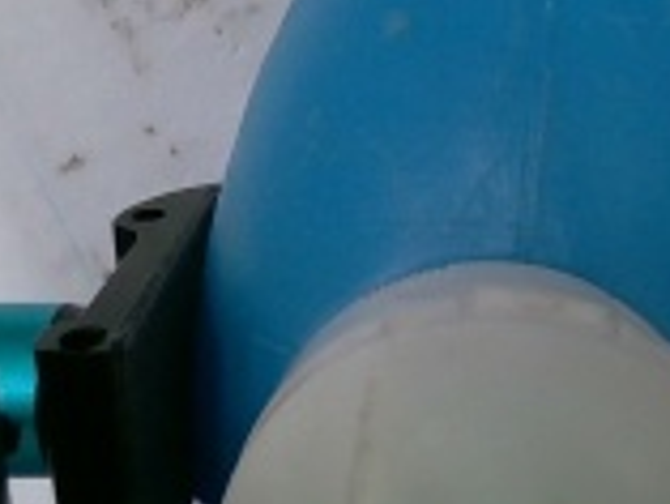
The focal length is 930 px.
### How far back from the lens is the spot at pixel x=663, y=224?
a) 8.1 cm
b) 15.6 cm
a)

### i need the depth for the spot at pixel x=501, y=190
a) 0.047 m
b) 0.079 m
b)

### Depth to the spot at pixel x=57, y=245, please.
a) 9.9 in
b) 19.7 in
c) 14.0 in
a)

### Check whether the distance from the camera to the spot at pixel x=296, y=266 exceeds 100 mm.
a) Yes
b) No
b)

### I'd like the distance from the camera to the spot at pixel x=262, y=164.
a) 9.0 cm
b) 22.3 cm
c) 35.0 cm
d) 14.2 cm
a)

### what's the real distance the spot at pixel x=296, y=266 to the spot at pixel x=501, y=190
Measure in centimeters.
2.0 cm.

